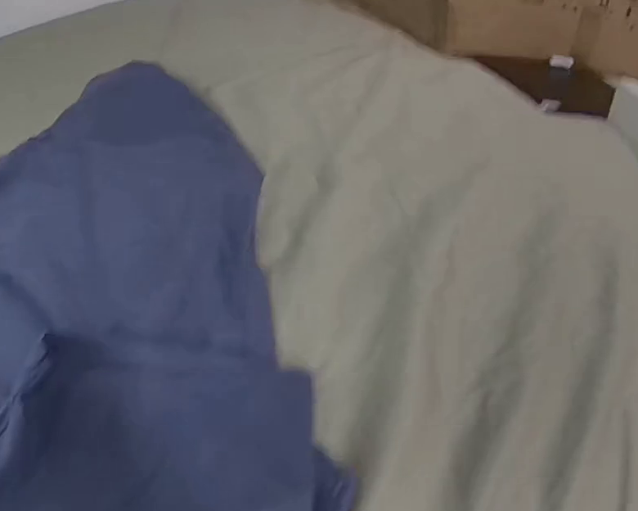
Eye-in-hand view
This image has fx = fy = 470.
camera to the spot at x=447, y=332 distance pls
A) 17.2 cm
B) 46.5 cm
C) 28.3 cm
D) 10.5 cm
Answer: C)
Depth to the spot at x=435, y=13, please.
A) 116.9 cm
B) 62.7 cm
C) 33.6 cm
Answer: B)
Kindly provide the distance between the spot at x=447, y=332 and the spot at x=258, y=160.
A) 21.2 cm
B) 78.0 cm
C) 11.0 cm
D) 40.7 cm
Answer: A)
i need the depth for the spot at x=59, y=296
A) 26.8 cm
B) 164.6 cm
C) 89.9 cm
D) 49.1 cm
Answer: A)
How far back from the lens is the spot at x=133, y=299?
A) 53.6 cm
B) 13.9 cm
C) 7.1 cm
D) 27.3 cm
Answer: D)
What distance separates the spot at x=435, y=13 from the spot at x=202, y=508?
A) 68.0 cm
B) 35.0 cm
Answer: A)
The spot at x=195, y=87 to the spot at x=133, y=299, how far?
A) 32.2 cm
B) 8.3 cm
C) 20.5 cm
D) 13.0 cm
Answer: A)
